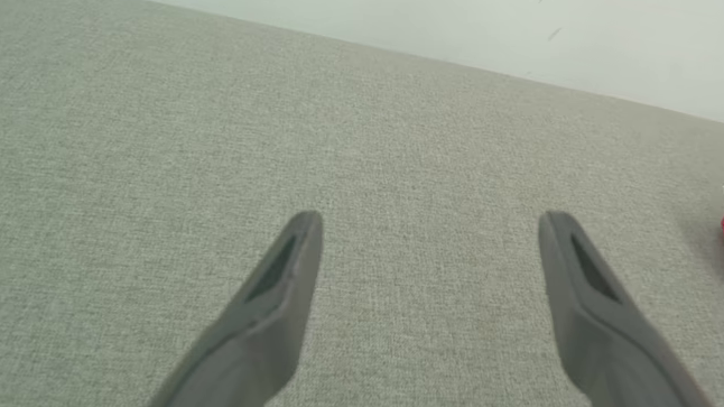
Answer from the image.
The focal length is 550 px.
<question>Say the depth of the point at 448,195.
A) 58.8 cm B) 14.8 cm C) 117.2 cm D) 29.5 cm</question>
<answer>D)</answer>
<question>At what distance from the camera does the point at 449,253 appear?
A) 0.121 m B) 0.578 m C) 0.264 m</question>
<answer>C)</answer>
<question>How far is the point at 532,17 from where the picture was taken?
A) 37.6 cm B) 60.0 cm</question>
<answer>B)</answer>
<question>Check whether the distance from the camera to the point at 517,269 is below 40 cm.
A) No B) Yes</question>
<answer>B)</answer>
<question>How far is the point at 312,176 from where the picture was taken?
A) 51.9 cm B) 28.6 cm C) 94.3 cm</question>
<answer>B)</answer>
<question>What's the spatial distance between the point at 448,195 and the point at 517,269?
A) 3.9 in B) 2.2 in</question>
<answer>B)</answer>
